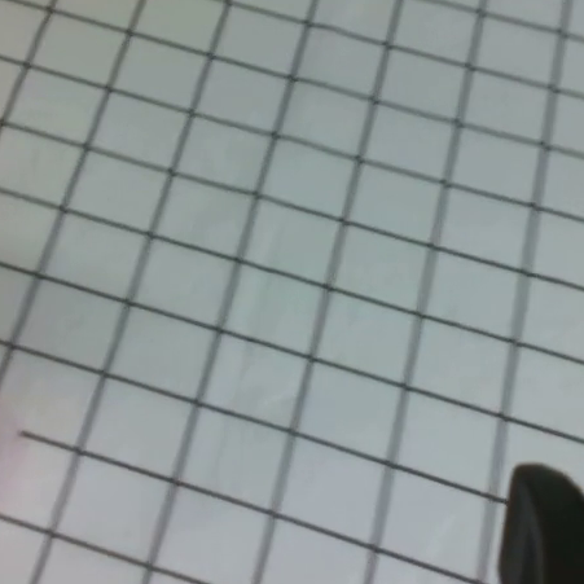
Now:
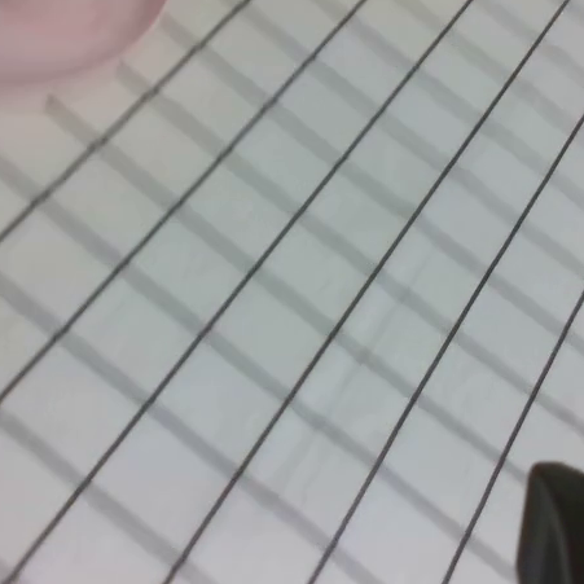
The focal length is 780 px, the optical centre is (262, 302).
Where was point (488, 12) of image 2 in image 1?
out of view
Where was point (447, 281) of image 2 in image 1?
[308, 237]
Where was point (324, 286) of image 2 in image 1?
[198, 288]
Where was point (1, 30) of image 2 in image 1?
out of view
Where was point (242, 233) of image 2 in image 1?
[110, 270]
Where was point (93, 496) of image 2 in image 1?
[61, 548]
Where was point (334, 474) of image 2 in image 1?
[257, 450]
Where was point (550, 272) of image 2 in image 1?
[401, 188]
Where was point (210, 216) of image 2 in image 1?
[76, 266]
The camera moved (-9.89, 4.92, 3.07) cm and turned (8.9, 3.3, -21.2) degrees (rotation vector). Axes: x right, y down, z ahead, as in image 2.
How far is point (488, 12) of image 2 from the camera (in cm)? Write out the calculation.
Same point in image 1: out of view, so can't triangulate
Depth ≈ 49.2 cm
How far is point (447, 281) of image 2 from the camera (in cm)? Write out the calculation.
Same point in image 1: (308, 237)
Lens distortion: small
Without the rotation = (308, 237) rotated by (-8.9, -3.3, 21.2) degrees = (262, 368)
Shift in x = 262 - 447 = -185 px
Pixels from centre = 262 - 262 = 0 px
Depth = (focal length · move right - pixels from centre · move ahead) / shift = (780 · (-9.89) - 0 · 3.07) / (-185) = (-7714.2 - 0) / (-185) = -7714.2 / (-185) = 41.7 cm
